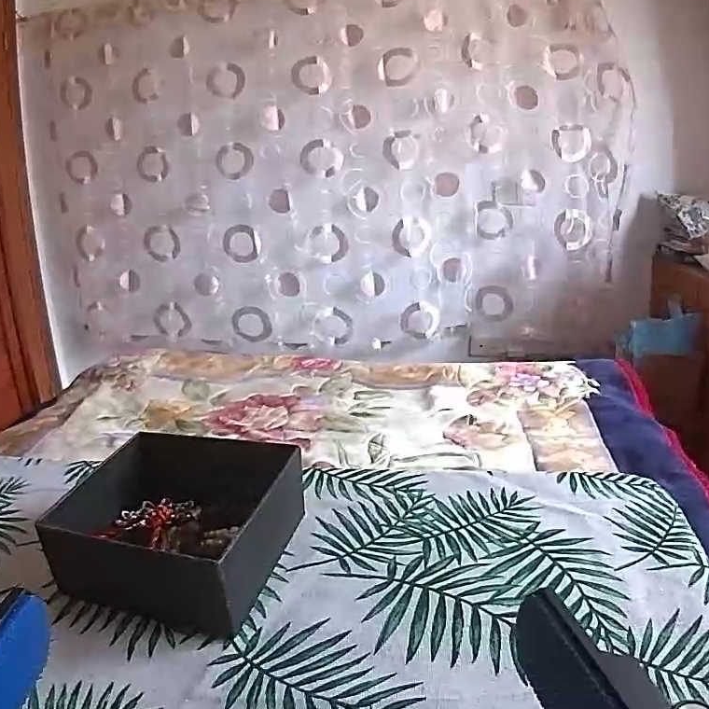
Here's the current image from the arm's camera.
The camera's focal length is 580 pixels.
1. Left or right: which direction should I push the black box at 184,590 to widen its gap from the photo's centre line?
left
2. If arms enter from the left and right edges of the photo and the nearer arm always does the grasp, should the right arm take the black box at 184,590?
no
